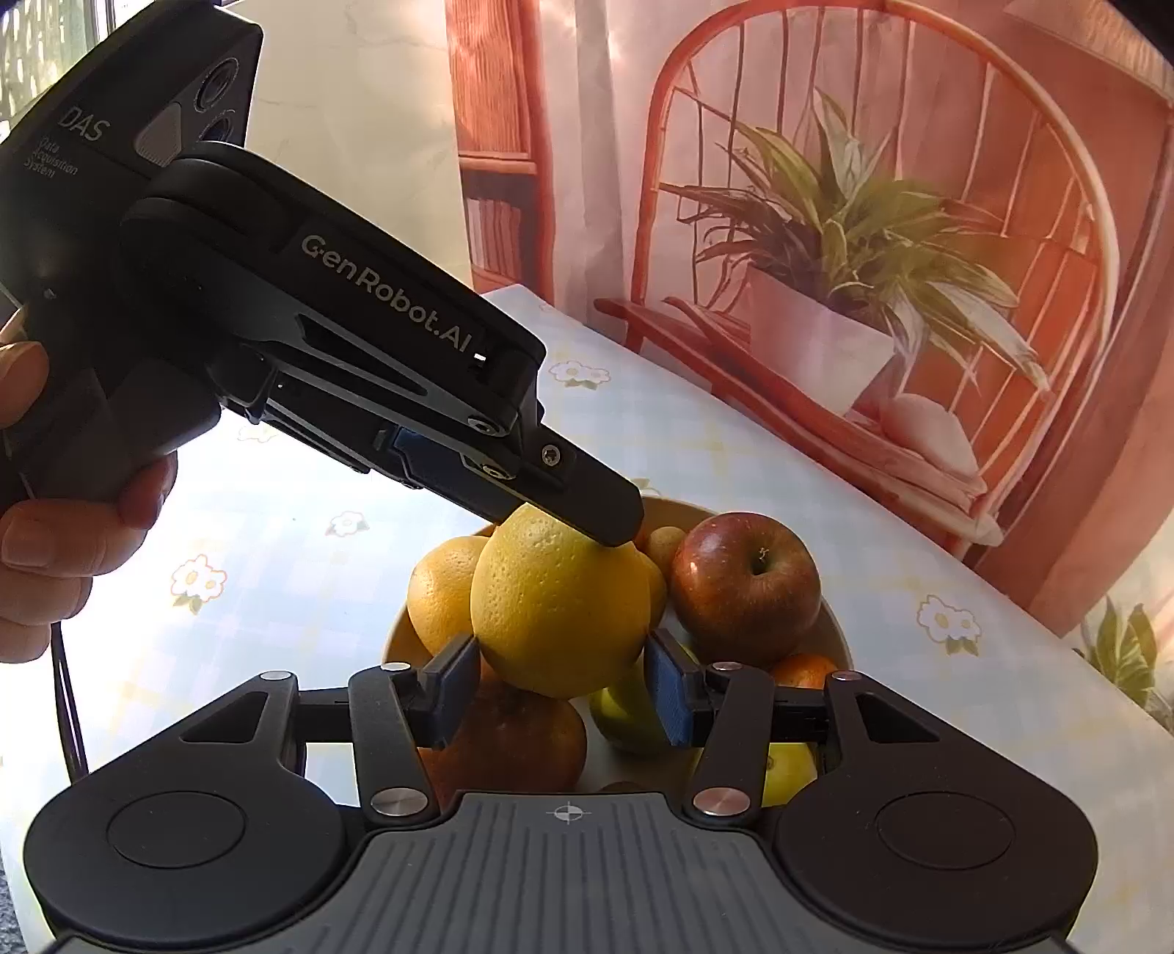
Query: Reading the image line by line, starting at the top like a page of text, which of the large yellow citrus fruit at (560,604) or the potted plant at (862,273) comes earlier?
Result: the potted plant
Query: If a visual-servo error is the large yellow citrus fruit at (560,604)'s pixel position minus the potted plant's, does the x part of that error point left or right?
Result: left
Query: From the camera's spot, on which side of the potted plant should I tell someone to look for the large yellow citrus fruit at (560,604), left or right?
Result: left
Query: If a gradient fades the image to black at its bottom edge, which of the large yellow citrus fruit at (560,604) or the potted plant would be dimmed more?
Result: the large yellow citrus fruit
